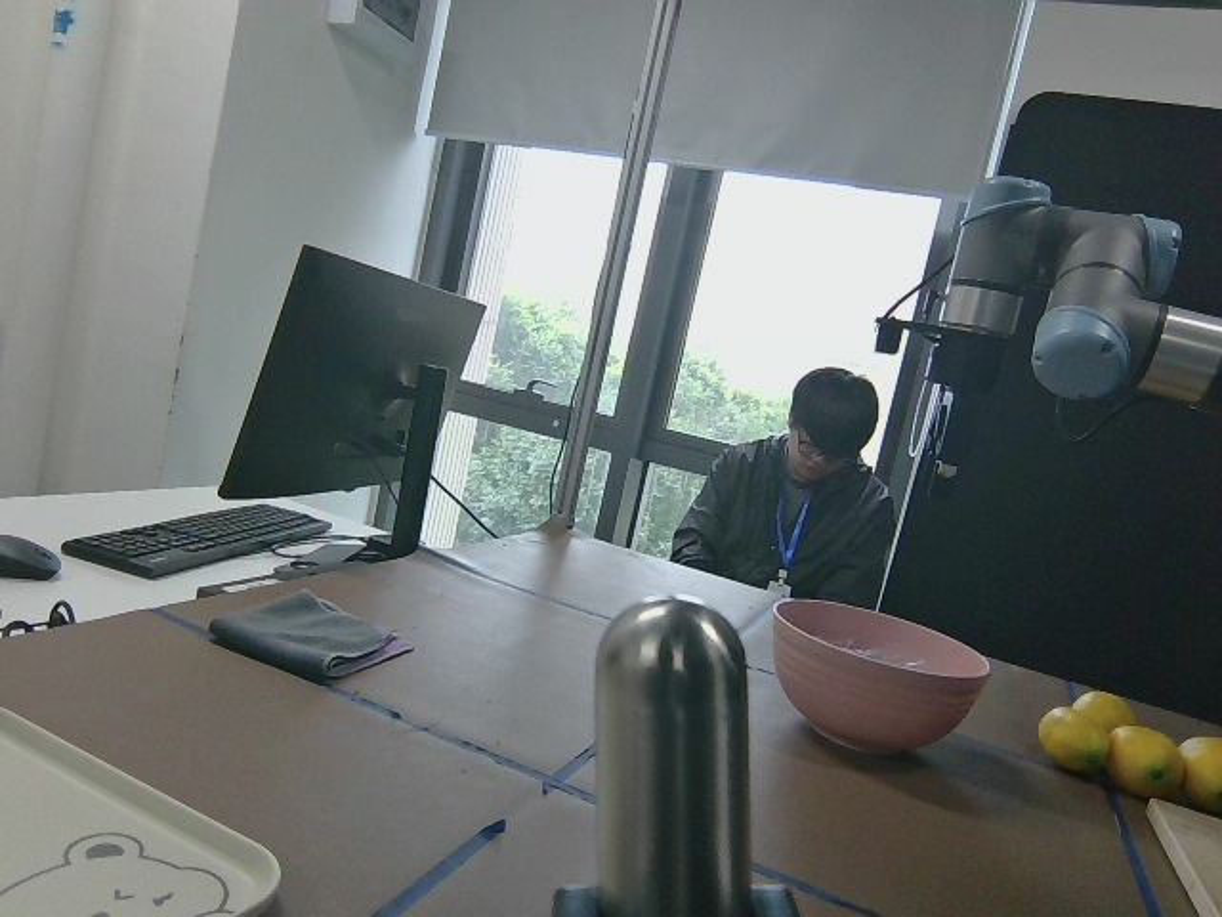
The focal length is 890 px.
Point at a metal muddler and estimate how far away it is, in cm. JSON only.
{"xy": [673, 663], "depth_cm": 13.9}
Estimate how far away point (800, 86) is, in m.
2.443
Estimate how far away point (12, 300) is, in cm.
223.0
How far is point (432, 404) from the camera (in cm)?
126.0
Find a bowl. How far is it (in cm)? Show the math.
Location: (881, 682)
Edge pixels: (774, 652), (966, 710)
Apparent span = √((966 − 774)² + (710 − 652)²) = 201 px
True span ≈ 16.5 cm
Depth = focal length × true span ÷ apparent span = 890 × 16.5 ÷ 201 = 73.1 cm
